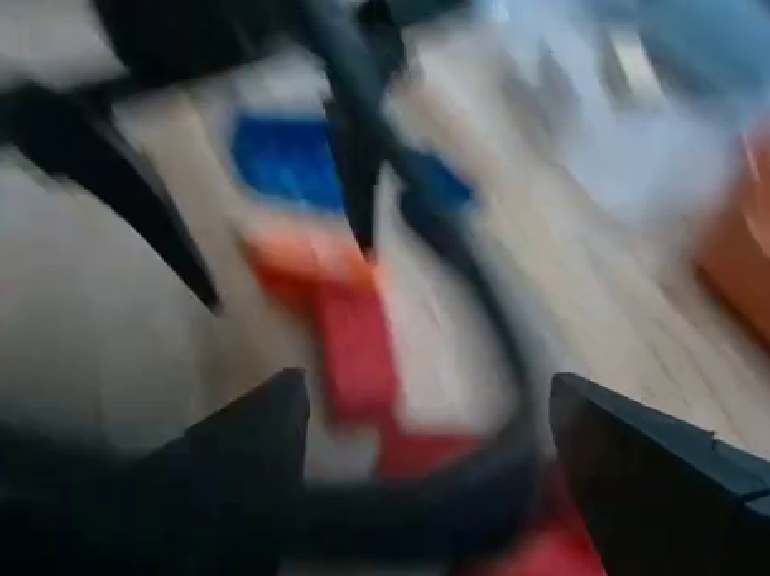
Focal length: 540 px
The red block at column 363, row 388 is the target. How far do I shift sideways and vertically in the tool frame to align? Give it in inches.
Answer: It's 0.8 in to the left and 2.4 in down.
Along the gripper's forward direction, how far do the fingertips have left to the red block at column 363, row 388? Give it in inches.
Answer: About 4.3 in along the axis.
